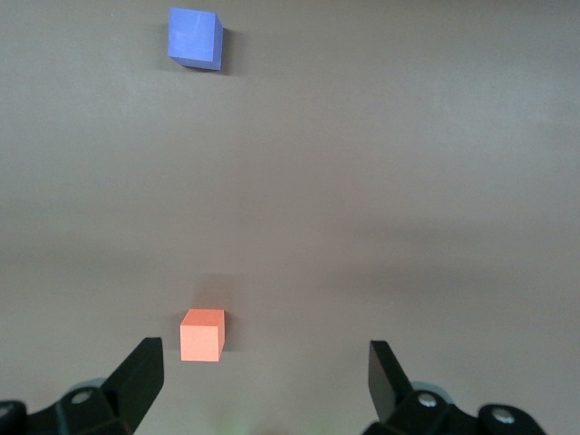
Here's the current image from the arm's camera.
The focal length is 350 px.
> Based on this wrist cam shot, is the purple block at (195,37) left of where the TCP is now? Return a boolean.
True
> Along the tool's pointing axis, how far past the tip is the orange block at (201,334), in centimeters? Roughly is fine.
38 centimeters
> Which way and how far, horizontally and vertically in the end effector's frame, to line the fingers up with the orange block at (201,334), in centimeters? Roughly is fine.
13 centimeters to the left and 17 centimeters down
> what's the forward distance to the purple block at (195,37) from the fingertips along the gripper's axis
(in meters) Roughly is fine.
0.33 meters
